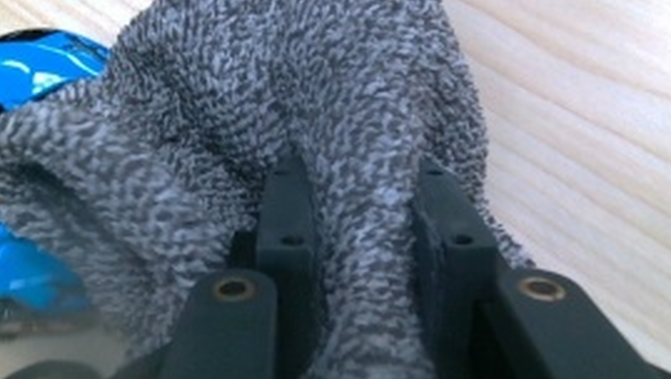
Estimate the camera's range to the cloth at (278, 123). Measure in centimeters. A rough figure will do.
9 cm
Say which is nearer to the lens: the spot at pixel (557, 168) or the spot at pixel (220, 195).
The spot at pixel (220, 195)
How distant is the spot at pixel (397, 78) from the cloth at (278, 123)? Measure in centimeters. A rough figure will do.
2 cm
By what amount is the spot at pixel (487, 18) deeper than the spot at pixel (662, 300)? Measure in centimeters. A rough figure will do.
3 cm
